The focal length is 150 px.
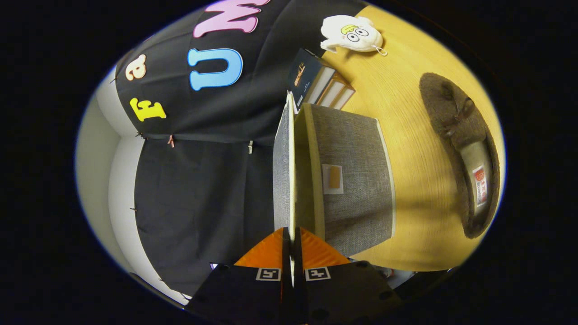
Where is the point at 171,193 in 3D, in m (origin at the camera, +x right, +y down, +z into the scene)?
(-0.923, 0.223, 0.835)

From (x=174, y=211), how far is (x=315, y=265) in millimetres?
1201

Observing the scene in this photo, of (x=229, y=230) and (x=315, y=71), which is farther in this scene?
(x=229, y=230)

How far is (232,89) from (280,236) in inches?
33.48

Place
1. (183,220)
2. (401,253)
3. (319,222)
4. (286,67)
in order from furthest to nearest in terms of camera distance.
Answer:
(183,220) > (286,67) > (401,253) > (319,222)

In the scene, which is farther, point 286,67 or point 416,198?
point 286,67

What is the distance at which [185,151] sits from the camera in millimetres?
947

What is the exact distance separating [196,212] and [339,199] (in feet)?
3.496

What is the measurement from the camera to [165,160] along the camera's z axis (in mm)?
877

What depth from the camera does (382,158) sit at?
0.231m

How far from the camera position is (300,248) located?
0.101 metres

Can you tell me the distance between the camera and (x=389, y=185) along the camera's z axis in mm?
221

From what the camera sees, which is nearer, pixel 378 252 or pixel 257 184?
pixel 378 252

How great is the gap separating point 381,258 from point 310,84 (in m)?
0.508

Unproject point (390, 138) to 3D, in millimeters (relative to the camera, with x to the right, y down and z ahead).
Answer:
(201, -71, 250)

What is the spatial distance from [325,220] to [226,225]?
971mm

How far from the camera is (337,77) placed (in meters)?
0.296

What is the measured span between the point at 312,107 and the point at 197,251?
1247 millimetres

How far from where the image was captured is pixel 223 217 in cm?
90.8

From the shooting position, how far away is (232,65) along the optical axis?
0.507 meters

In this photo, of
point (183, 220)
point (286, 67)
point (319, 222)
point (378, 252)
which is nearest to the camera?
point (319, 222)

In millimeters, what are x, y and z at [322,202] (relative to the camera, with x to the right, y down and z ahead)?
(34, 46, 168)

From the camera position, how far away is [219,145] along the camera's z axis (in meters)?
1.037
